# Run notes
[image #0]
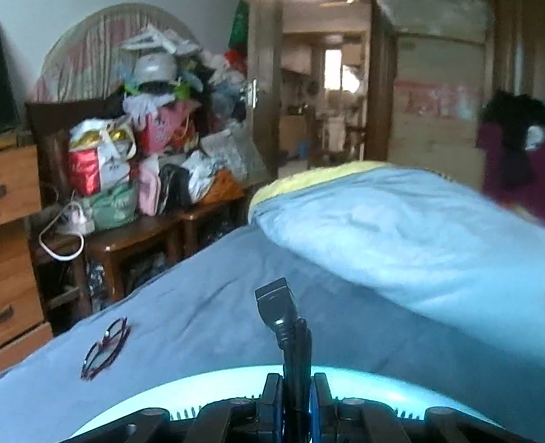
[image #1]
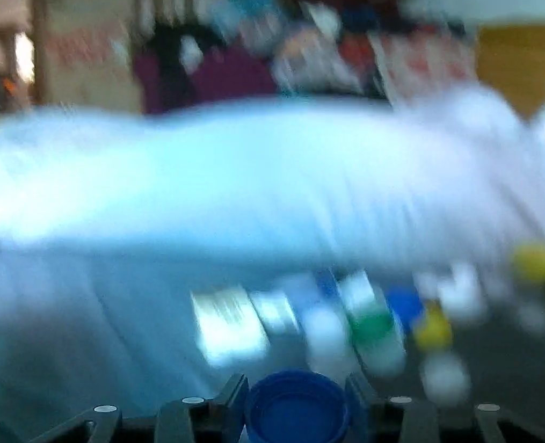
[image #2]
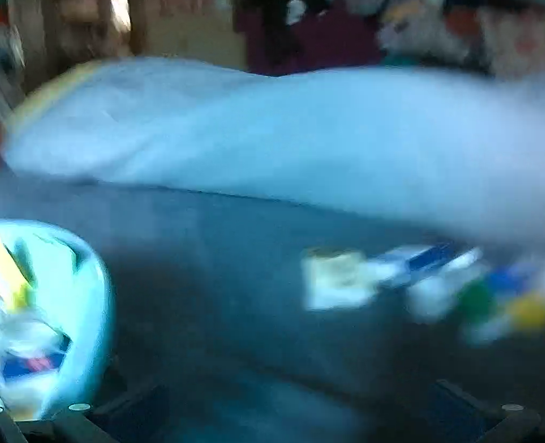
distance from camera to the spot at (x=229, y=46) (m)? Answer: 1.626 m
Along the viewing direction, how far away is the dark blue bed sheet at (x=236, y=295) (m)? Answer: 0.373 m
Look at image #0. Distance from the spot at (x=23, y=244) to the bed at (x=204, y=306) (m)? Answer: 0.761 m
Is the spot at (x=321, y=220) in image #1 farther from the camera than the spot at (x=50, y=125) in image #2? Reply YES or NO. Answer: NO
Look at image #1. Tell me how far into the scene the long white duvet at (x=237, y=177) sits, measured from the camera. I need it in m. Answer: 0.559 m
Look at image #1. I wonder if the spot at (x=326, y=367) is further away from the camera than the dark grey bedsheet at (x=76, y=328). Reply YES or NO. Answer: NO
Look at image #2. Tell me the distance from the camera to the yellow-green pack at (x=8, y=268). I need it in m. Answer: 0.279 m
